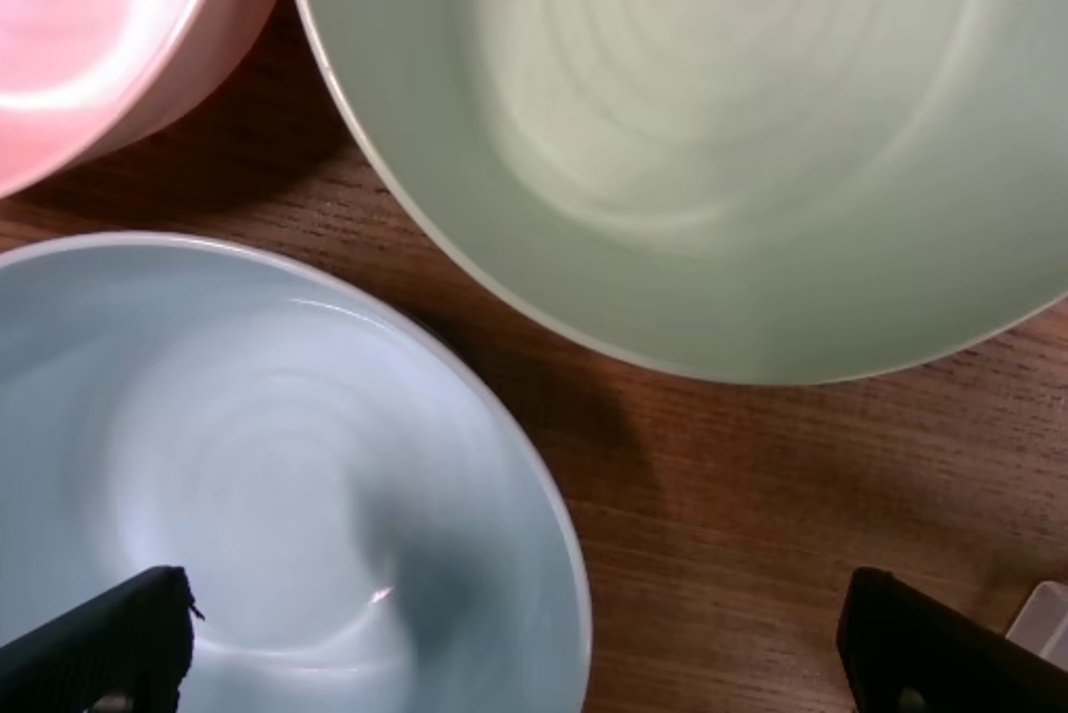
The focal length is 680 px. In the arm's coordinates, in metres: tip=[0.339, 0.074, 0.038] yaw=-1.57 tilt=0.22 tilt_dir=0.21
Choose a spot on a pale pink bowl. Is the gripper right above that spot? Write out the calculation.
Pale pink bowl: at (13, 76)
Where the gripper would land: (519, 537)
Gap right in the picture ≈ -0.097 m
Gap up in the picture ≈ 0.076 m
Picture right, in the arm's axes = (cos(yaw), sin(yaw)) = (cos(-1.57), sin(-1.57)) = (0.001, -1.000)
Picture up, in the arm's axes = (-sin(yaw), cos(yaw)) = (1.000, 0.001)
Move = gap right × picture right + gap up × picture up = -0.097 × (0.001, -1.000) + 0.076 × (1.000, 0.001) = (0.076, 0.097) m
New position = tip + move = (0.339, 0.074) + (0.076, 0.097) = (0.415, 0.171) m
Length of the move = √(0.076² + 0.097²) = 0.123 m
Lined up (within 0.02 m)? 0.123 ≥ 0.02, so no
